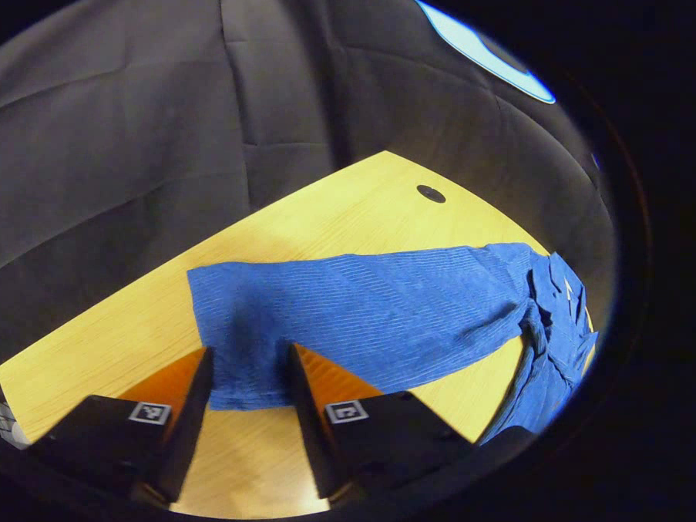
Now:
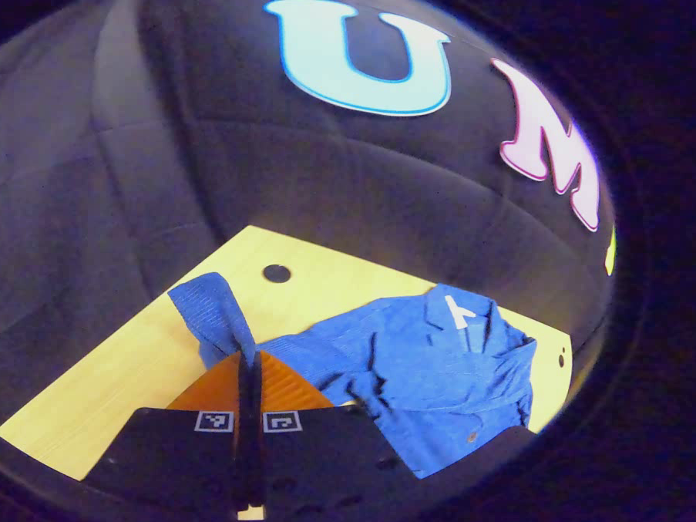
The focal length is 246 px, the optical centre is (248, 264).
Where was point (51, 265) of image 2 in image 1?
[152, 154]
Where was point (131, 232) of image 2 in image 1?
[252, 137]
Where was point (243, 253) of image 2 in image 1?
[388, 170]
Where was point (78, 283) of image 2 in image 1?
[179, 181]
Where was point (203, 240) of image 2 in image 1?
[323, 161]
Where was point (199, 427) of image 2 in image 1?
on the gripper
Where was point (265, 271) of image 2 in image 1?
[419, 189]
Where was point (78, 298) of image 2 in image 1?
[174, 198]
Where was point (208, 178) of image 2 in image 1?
[351, 97]
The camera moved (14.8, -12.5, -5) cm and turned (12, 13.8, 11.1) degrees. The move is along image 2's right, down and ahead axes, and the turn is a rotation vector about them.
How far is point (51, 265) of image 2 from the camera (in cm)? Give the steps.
Match in image 1: (152, 154)
Lens distortion: too large to triangulate
Estimated depth ~ 48.3 cm
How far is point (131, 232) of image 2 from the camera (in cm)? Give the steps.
Match in image 1: (252, 137)
Lens distortion: too large to triangulate
Estimated depth ~ 64.2 cm
